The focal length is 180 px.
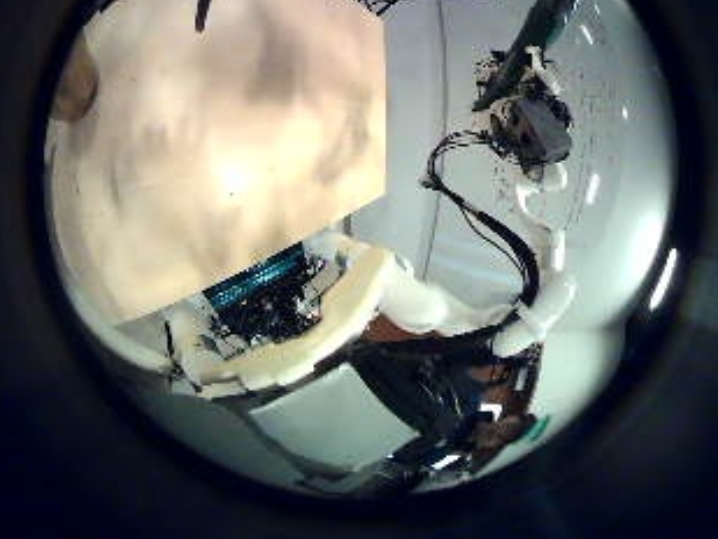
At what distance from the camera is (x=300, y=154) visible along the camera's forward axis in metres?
0.341

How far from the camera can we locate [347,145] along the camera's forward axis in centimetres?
43.4

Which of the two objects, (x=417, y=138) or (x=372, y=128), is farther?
(x=417, y=138)

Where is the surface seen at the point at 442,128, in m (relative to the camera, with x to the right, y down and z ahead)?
(0.506, -0.744, 0.714)

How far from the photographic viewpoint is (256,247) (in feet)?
1.270

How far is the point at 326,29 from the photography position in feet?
0.461

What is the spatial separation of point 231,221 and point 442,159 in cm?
108.1

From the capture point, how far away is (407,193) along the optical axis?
1133 mm

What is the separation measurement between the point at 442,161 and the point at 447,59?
2.080ft

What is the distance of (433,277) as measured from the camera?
1494 millimetres

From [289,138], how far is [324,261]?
0.402m

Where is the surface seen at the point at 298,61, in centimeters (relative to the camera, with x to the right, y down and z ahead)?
(-14.8, -41.8, 18.0)

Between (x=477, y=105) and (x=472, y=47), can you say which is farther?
(x=472, y=47)

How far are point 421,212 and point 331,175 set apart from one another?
90.4 cm

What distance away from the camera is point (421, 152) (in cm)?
87.9

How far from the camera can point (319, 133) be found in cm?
34.2

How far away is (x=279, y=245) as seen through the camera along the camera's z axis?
0.436 m

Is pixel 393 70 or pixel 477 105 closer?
pixel 477 105

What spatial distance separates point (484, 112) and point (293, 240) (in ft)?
1.647

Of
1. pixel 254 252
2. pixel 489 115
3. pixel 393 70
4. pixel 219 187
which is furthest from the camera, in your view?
pixel 393 70

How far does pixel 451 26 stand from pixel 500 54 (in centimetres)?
102.4

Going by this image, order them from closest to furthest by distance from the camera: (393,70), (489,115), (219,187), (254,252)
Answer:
(489,115), (219,187), (254,252), (393,70)

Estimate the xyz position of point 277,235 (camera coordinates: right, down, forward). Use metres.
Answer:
(-0.200, -0.069, 0.417)
